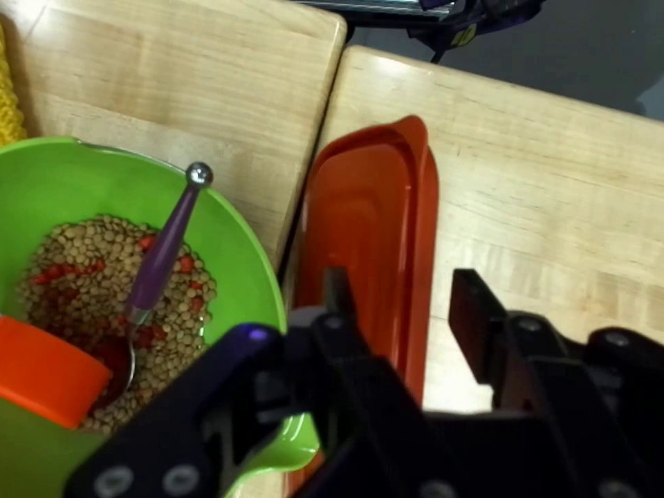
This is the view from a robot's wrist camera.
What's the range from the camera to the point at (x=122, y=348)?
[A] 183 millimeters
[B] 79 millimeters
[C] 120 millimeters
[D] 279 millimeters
D
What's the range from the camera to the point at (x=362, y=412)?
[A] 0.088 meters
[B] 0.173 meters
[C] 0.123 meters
A
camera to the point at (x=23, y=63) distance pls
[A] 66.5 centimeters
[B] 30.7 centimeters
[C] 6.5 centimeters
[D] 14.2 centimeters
B
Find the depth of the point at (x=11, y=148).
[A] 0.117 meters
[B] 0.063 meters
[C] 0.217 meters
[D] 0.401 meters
C
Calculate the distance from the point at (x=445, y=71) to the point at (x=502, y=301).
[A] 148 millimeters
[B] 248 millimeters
A
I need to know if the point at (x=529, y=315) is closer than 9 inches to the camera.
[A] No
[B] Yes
B
